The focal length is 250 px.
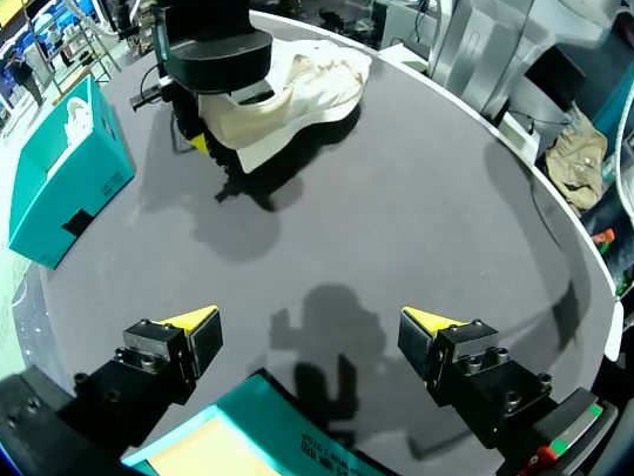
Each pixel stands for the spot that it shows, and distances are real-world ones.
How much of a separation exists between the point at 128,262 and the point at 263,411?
0.29m

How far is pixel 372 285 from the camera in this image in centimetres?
30.6

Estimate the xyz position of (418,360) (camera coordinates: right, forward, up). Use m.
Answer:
(0.043, 0.091, -0.053)

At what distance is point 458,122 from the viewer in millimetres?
415

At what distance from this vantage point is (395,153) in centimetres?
37.8

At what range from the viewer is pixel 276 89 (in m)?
0.24

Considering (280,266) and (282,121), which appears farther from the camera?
(280,266)

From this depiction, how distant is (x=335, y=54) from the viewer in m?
0.28

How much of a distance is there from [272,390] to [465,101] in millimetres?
924

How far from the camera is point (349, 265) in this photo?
1.032 ft

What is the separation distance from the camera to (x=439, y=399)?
69mm

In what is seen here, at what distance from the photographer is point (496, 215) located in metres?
0.34

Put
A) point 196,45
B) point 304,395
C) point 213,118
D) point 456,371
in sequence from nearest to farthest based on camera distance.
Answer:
1. point 456,371
2. point 196,45
3. point 213,118
4. point 304,395

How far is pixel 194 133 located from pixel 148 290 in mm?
233

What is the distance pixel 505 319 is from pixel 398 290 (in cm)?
18.9

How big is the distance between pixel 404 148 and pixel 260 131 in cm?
24.9

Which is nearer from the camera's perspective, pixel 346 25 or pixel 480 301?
pixel 480 301

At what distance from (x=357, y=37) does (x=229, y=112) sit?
2.26 meters

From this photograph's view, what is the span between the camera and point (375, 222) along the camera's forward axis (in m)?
0.34

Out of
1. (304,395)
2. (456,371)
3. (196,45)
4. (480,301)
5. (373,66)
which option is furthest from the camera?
(373,66)

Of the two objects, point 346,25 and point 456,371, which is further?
point 346,25

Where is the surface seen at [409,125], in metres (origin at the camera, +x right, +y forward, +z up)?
(0.170, 0.403, 0.206)

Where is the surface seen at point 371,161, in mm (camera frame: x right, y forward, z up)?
(86, 371, 119)
